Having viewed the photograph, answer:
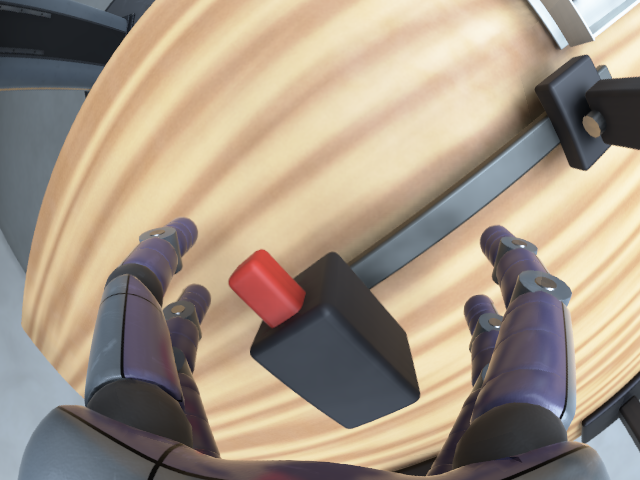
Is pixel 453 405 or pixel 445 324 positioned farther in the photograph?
pixel 453 405

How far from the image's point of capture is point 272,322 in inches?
4.79

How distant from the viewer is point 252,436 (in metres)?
0.34

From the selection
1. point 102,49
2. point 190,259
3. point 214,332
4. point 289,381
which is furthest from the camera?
point 102,49

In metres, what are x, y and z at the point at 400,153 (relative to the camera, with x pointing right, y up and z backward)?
(0.057, 0.062, -0.190)

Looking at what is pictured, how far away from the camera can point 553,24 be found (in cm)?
12.7

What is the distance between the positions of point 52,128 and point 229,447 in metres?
1.66

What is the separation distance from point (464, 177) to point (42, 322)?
2.164 feet

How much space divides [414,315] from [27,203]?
216.4 centimetres

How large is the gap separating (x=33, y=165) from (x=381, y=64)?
76.74 inches

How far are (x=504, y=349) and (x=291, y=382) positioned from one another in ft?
0.33

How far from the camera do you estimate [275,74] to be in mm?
178

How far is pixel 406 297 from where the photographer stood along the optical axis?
0.23m

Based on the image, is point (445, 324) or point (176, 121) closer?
point (176, 121)

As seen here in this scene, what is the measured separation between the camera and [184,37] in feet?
0.55

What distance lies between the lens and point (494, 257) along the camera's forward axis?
118mm

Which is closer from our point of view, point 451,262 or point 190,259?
point 451,262

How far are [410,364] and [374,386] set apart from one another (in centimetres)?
3.2

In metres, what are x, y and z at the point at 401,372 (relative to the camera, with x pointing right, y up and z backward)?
(0.039, -0.064, -0.122)

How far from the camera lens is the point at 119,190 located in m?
0.22

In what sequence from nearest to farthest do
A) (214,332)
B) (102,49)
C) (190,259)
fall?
(190,259) < (214,332) < (102,49)

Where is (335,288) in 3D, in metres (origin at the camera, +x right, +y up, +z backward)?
(0.007, -0.021, -0.123)

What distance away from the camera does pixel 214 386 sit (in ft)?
0.99
